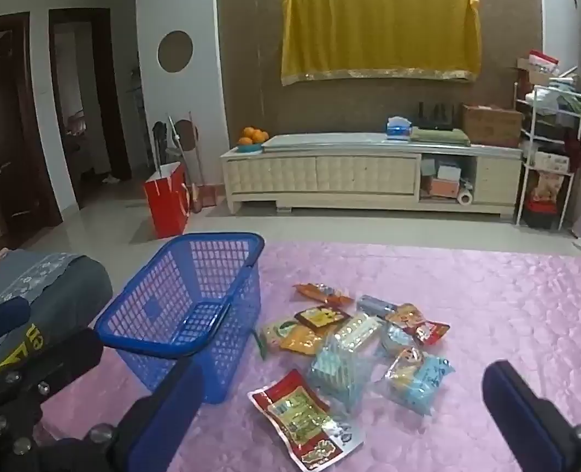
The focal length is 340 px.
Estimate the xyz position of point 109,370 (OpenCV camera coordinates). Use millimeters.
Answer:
(-304, 207, 456)

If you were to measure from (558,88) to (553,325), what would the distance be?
154.1cm

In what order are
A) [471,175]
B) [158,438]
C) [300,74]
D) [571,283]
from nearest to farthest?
1. [158,438]
2. [571,283]
3. [471,175]
4. [300,74]

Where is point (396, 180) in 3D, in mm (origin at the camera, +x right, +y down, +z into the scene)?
(567, -308, 1734)

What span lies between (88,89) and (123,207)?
1895 mm

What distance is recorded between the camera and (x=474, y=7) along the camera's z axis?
1330 mm

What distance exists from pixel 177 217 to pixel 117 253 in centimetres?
45.4

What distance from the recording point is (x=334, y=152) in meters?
1.75

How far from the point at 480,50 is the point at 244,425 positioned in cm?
202.8

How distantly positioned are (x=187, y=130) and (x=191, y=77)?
0.38 m

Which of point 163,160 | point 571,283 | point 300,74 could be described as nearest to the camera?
point 571,283

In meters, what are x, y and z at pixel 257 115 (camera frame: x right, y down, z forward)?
(-0.242, -0.806, 2.141)

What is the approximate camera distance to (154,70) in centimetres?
208.2

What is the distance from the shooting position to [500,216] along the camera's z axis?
1.67 metres

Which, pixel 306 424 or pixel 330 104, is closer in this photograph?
pixel 306 424

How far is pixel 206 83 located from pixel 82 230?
57.56 inches

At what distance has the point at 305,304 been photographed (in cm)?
57.2

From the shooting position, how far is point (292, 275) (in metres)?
0.66

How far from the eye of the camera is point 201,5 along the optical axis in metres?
1.79

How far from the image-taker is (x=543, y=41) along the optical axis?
4.354 ft

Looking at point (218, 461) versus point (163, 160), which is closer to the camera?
point (218, 461)

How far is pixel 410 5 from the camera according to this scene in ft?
4.82

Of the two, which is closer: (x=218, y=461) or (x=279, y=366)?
(x=218, y=461)
